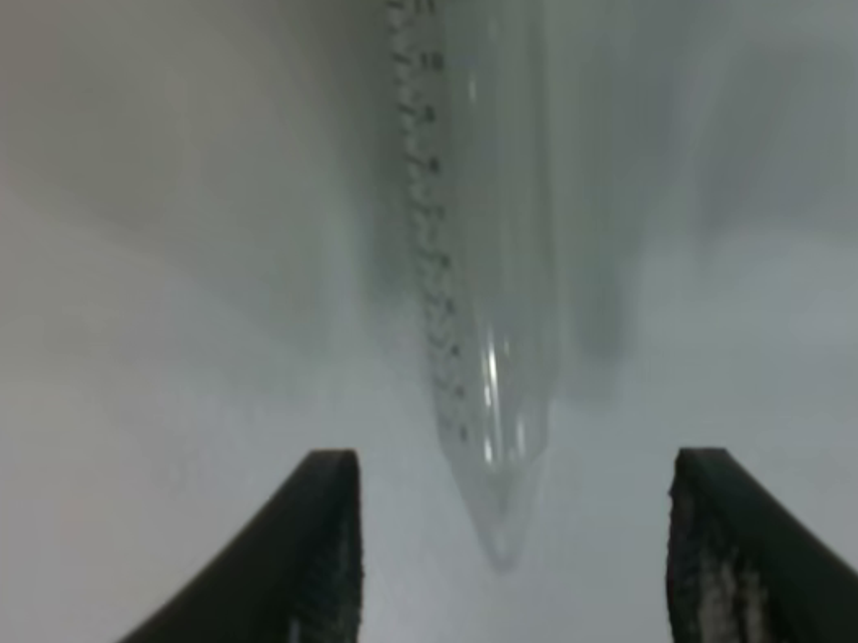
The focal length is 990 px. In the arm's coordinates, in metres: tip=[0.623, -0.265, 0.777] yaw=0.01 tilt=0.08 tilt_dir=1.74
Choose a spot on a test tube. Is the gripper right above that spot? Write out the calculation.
Test tube: pixel (478, 234)
Spot straight below the gripper: (492, 388)
Offset right in the image ≈ -0.003 m
Offset up in the image ≈ 0.025 m
Image right, in the arm's axes = (cos(yaw), sin(yaw)) = (cos(0.01), sin(0.01)) = (1.000, 0.010)
Image up, in the arm's axes = (-sin(yaw), cos(yaw)) = (-0.010, 1.000)
Move = offset right * image right + offset up * image up = -0.003 * (1.000, 0.010) + 0.025 * (-0.010, 1.000) = (-0.003, 0.025) m
New position = tip + move = (0.623, -0.265) + (-0.003, 0.025) = (0.620, -0.240) m
Length of the move = sqrt((-0.003)^2 + 0.025^2) = 0.025 m
Lined up (within 0.02 m)? 0.025 >= 0.02, so no
